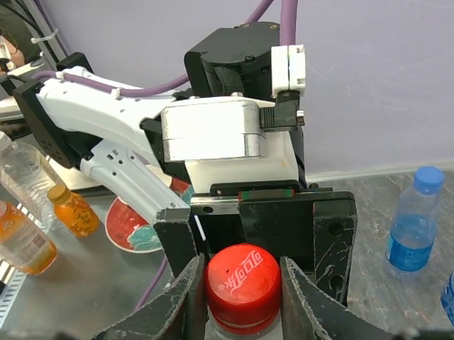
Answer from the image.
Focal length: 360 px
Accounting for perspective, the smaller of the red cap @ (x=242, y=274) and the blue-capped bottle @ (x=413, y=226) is the red cap.
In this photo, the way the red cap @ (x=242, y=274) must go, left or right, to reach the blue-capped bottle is right.
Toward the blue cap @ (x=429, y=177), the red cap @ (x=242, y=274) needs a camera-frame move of 0.219 m to the right, 0.070 m up and 0.295 m forward.
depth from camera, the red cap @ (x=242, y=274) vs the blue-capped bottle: closer
